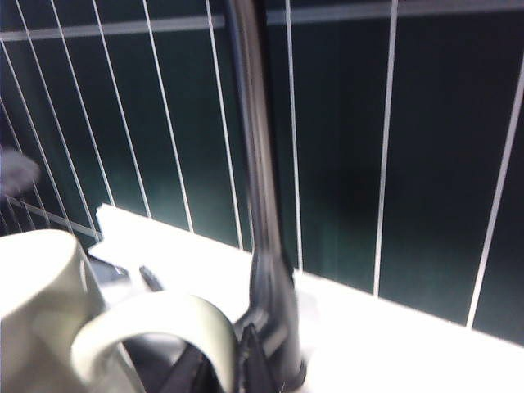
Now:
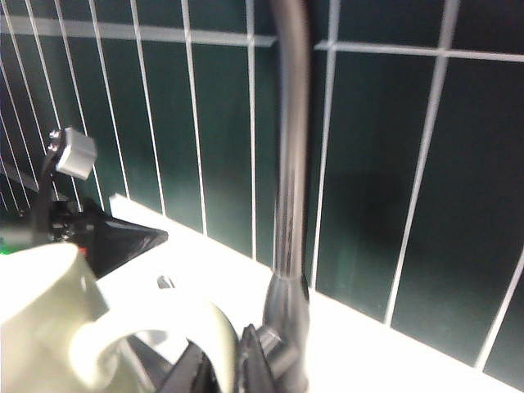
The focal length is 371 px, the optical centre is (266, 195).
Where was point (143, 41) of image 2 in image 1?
[107, 36]
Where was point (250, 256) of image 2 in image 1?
[238, 247]
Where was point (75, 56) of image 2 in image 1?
[44, 65]
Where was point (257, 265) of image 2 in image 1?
[244, 254]
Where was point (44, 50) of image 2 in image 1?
[13, 60]
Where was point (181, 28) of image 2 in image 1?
[143, 20]
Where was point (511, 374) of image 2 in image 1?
[500, 330]
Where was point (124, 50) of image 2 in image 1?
[90, 52]
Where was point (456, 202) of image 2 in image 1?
[425, 162]
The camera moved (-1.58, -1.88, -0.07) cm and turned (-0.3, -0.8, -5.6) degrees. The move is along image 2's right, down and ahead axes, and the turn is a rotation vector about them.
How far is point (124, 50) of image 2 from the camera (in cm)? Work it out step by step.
In image 1: (90, 52)
Lens distortion: small
With the camera's turn undone = (90, 52) rotated by (0.3, 0.8, 5.6) degrees = (111, 34)
Shift in y = 34 - 50 = -16 px
Pixels from centre = 34 - 195 = -161 px
Depth = (focal length × move down - pixels from centre × move ahead) / shift = (371 × (-1.88) - (-161) × (-0.07)) / (-16) = (-697.48 - 11.27) / (-16) = -708.75 / (-16) = 44.3 cm
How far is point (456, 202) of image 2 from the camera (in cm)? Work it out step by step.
In image 1: (425, 162)
Lens distortion: small
With the camera's turn undone = (425, 162) rotated by (0.3, 0.8, 5.6) degrees = (434, 176)
Shift in y = 176 - 202 = -26 px
Pixels from centre = 176 - 195 = -19 px
Depth = (focal length × move down - pixels from centre × move ahead) / shift = (371 × (-1.88) - (-19) × (-0.07)) / (-26) = (-697.48 - 1.33) / (-26) = -698.81 / (-26) = 26.9 cm
